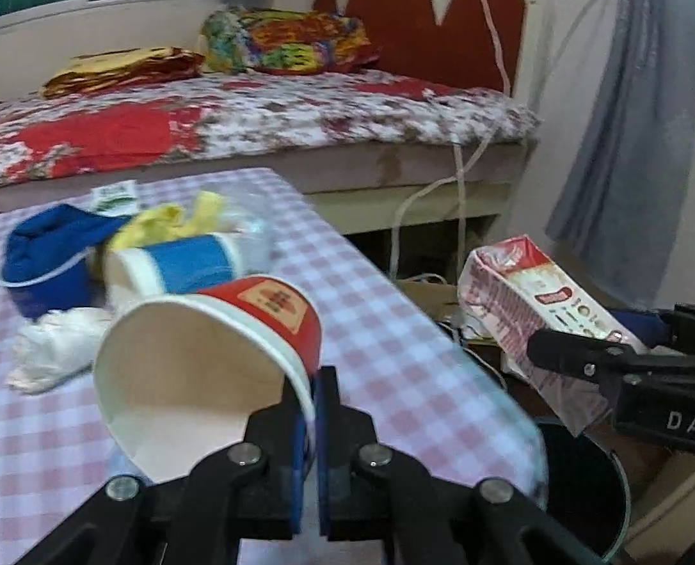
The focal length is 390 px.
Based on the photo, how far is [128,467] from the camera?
16.9 centimetres

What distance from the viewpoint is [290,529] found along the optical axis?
0.212 feet

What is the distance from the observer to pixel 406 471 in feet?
0.242

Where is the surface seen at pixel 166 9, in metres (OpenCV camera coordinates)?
(-0.923, -1.458, 1.541)

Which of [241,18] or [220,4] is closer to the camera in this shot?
[241,18]

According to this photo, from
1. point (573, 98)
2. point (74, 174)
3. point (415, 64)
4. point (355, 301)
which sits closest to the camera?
point (355, 301)

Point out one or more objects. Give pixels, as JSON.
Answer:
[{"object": "red paper cup", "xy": [217, 354]}]

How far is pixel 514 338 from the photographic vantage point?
0.188 m

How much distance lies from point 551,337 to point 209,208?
0.246m

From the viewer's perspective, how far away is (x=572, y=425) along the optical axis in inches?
6.35

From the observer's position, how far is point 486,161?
0.861m

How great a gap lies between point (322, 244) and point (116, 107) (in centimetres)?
54.8

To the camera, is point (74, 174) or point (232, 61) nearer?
point (74, 174)

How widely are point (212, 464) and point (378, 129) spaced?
0.682m

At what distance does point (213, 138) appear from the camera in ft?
1.781

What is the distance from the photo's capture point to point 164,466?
11.3 cm

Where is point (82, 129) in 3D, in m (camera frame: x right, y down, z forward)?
(-0.406, -0.240, 0.471)

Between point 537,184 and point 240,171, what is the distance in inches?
31.12
